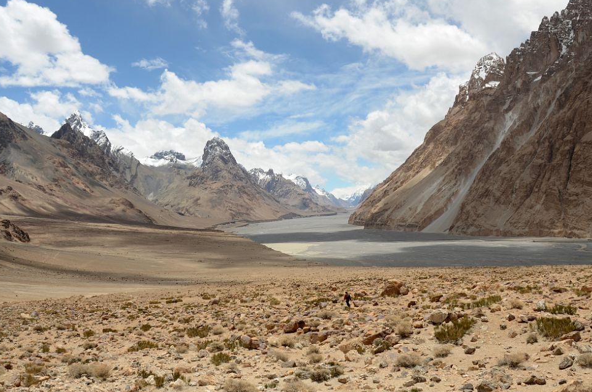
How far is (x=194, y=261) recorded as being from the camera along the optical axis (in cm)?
7064

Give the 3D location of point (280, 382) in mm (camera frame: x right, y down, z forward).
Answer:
(-337, 4091, 10081)

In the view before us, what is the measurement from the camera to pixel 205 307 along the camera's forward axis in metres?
22.0

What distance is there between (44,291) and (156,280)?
12.9 m

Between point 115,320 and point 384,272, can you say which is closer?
point 115,320

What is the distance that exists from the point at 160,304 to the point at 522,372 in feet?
65.2

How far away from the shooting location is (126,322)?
19.2m

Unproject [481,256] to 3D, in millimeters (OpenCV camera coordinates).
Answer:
(24568, 8080, 60829)

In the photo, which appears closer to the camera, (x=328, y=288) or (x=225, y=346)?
(x=225, y=346)

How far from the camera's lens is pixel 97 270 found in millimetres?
51739

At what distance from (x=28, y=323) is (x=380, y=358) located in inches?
609

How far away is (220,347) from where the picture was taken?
1340cm

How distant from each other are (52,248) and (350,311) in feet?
222

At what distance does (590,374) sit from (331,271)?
1555 inches

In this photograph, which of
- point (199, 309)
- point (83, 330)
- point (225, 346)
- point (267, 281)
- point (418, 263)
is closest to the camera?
point (225, 346)

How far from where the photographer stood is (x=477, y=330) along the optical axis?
39.5 feet

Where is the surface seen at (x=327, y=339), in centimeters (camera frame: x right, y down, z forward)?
(93, 425, 1360)

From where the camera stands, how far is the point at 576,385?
738 centimetres

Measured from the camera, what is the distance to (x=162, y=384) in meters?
9.97

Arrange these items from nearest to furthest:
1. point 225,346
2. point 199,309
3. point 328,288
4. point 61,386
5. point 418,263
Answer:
point 61,386 < point 225,346 < point 199,309 < point 328,288 < point 418,263

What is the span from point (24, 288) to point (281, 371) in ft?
98.1

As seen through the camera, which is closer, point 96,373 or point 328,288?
point 96,373

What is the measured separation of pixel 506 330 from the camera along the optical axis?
1161cm
